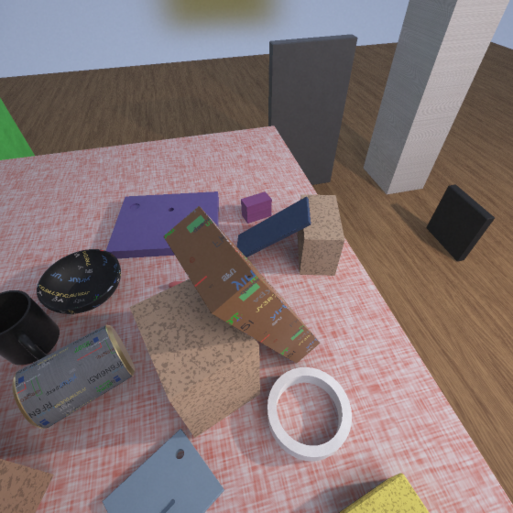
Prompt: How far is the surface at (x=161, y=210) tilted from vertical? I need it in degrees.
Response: 90 deg

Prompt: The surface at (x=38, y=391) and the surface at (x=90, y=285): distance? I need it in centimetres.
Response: 20.4 cm

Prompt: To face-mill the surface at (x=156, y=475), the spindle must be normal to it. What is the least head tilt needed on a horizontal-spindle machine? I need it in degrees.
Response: 90 deg

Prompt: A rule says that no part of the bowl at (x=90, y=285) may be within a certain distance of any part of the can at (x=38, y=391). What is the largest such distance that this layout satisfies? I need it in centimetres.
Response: 5.3 cm

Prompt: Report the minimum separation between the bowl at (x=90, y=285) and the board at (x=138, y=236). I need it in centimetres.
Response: 2.1 cm

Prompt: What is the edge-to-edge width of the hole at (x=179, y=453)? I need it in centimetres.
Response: 1.0 cm

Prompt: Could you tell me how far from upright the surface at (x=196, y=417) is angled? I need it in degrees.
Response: 0 deg

